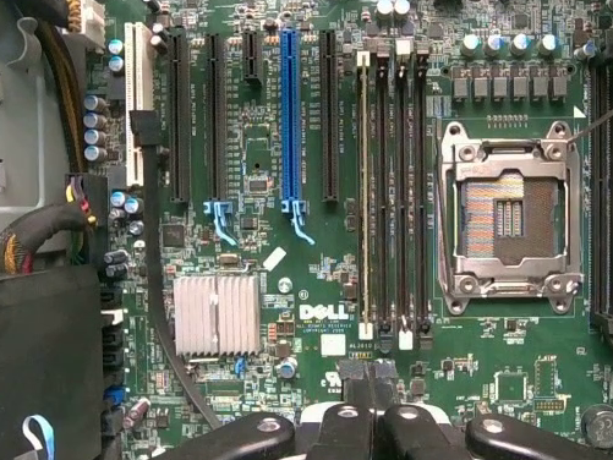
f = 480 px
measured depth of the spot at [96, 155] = 26.6 cm
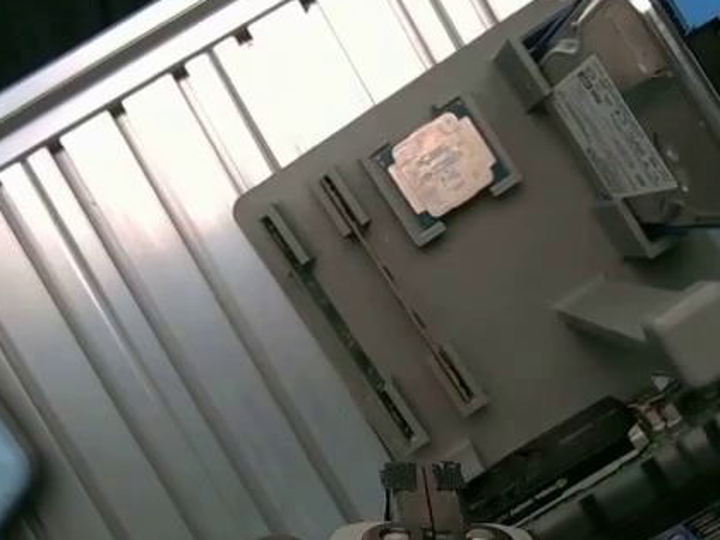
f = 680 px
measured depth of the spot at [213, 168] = 37.2 cm
